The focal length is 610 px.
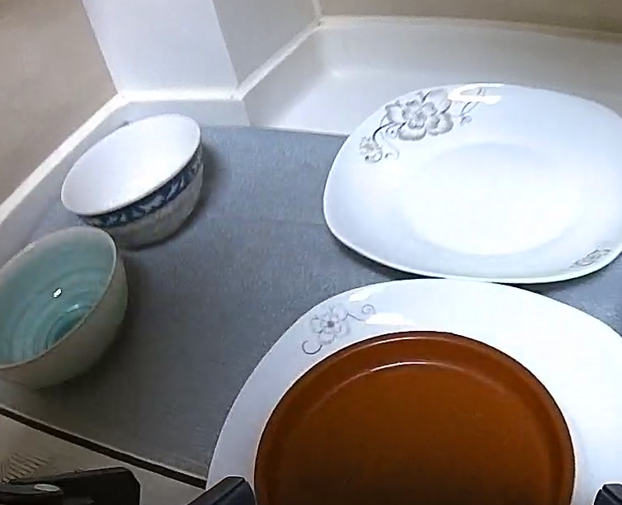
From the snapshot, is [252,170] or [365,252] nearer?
[365,252]

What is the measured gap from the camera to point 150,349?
427mm

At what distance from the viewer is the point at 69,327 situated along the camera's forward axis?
0.46 m

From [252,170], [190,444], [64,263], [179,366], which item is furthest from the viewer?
[252,170]

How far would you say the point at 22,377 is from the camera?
0.38 metres

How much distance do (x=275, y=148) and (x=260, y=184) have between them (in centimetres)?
4.6

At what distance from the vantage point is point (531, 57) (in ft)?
1.81

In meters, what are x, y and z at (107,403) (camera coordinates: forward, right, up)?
(0.400, -0.142, -0.098)

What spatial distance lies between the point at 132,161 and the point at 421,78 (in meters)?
0.29

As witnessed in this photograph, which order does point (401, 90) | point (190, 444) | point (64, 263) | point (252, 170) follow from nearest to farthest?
point (190, 444) → point (64, 263) → point (252, 170) → point (401, 90)

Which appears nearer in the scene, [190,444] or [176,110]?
[190,444]

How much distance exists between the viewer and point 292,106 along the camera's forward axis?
24.13 inches

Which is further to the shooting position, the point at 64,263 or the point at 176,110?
the point at 176,110

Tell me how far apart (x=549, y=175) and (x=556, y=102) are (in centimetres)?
7.8

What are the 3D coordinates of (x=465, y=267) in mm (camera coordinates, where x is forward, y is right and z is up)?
(375, 95, -9)

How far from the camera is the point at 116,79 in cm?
61.6

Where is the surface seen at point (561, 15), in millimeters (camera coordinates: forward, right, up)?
(522, 223, 232)

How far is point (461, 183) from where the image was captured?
1.539 ft

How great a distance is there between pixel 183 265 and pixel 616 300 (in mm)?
317

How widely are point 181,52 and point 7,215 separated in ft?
0.71

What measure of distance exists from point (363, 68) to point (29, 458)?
489mm

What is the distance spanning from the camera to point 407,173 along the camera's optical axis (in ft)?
1.60

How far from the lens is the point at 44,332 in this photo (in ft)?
1.45
